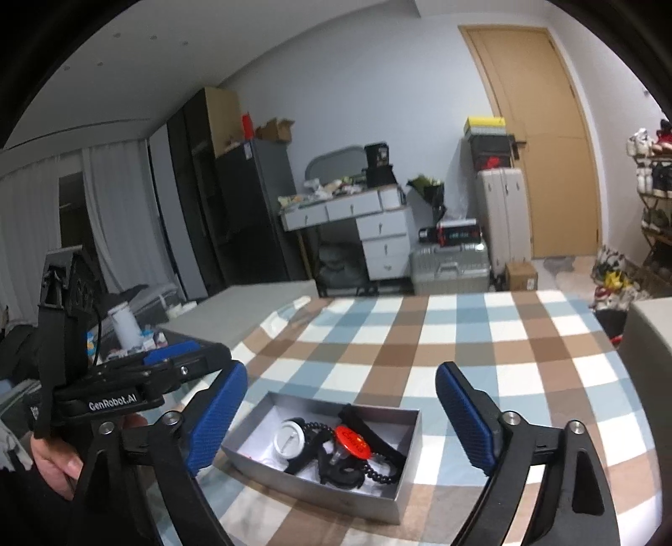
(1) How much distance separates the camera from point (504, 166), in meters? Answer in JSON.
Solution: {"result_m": 1.283}
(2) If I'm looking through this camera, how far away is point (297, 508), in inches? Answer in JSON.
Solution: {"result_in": 7.4}
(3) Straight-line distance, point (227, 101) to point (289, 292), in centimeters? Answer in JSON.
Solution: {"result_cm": 265.3}
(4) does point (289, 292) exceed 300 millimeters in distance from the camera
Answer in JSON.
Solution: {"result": true}
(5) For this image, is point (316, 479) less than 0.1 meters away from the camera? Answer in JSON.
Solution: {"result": false}
